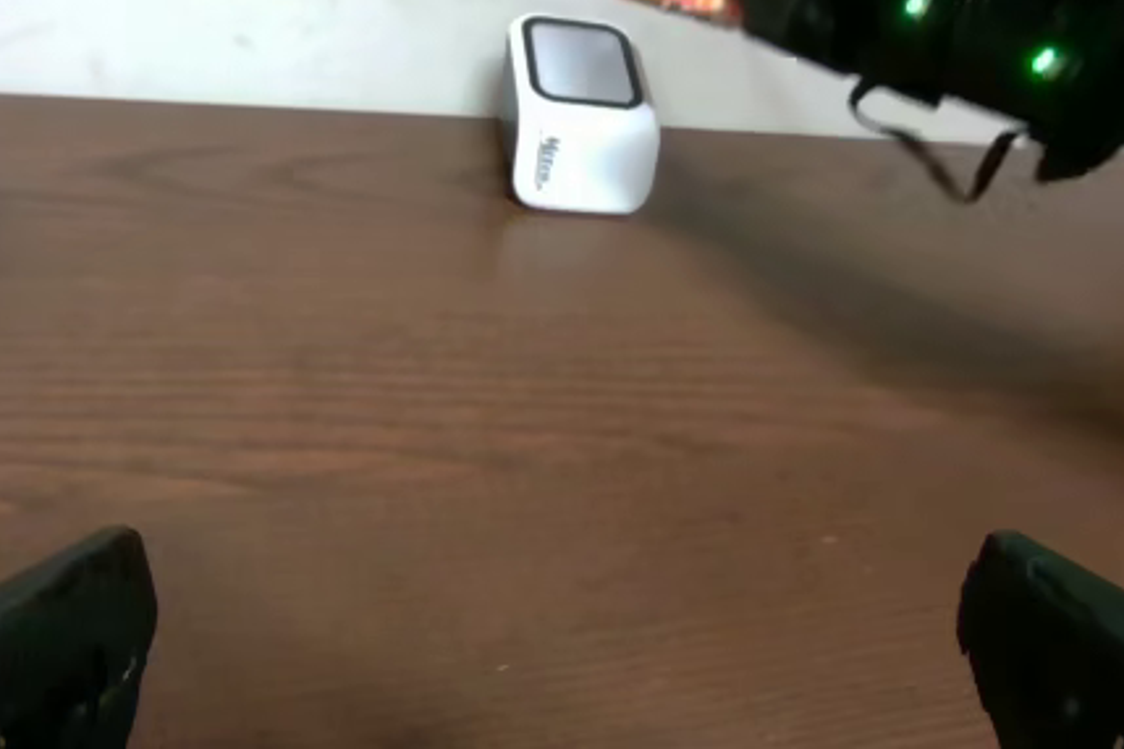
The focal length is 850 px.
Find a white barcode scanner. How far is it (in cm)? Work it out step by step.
Position in the image: (577, 113)
Endpoints: (504, 115), (656, 115)
Span in pixels = 656 - 504 = 152 px
Real span ≈ 9.1 cm
Distance from the camera = focal length · real span / span in pixels = 850 · 9.1 / 152 = 50.9 cm
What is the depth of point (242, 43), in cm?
55.0
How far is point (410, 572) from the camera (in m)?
0.291
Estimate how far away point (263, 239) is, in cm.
44.4
